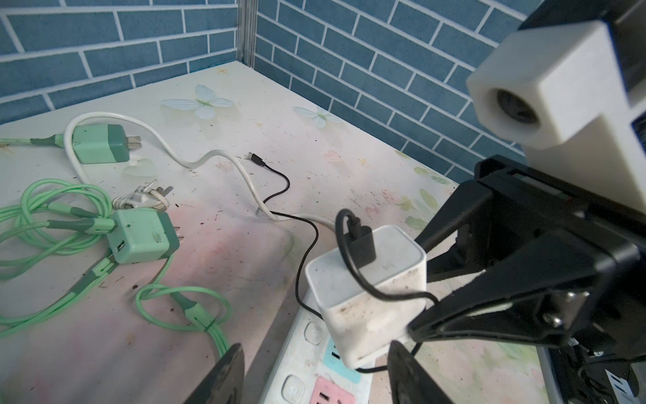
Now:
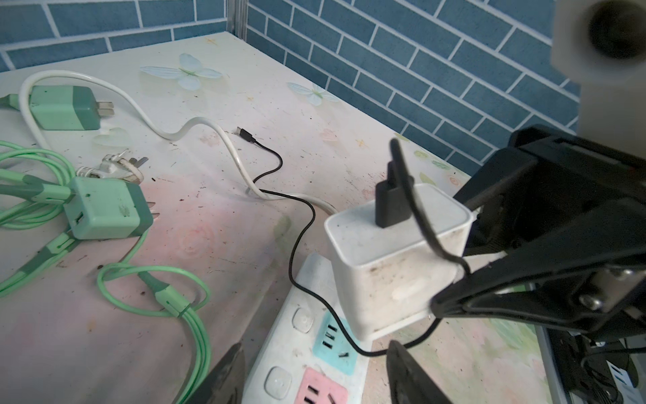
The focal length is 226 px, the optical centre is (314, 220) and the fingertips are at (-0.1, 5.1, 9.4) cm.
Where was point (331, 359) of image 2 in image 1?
[339, 368]
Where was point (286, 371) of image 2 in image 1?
[300, 379]
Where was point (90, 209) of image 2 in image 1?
[130, 238]
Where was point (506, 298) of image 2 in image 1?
[479, 319]
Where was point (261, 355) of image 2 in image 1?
[277, 364]
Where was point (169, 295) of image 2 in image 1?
[197, 311]
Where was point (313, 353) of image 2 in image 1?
[323, 363]
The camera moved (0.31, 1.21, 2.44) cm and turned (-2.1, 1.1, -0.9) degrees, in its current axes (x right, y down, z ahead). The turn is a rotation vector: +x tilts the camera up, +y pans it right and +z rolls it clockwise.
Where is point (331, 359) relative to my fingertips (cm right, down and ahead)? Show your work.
In image 1: (339, 368)
Lens distortion: small
With the camera's turn undone = (339, 368) rotated by (2.1, -1.1, 0.9) degrees = (332, 357)
Shift in y = 357 − 359 = -2 px, too small to triangulate
Depth ≈ 17.0 cm
Right of the camera ≈ 1.3 cm
Down from the camera ≈ 9.7 cm
Offset = (right, down, depth) − fingertips = (1.3, 9.7, 17.0) − (-0.1, 5.1, 9.4) = (1.4, 4.6, 7.6) cm
Would closing now pinch that exact spot? no
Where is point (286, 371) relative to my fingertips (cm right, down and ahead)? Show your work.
In image 1: (300, 379)
Lens distortion: small
With the camera's turn undone = (300, 379) rotated by (2.1, -1.1, 0.9) degrees = (294, 367)
Shift in x = 294 − 286 = 8 px, too small to triangulate
Depth ≈ 15.6 cm
Right of the camera ≈ -1.9 cm
Down from the camera ≈ 9.7 cm
Offset = (right, down, depth) − fingertips = (-1.9, 9.7, 15.6) − (-0.1, 5.1, 9.4) = (-1.8, 4.6, 6.2) cm
Would closing now pinch that exact spot? no
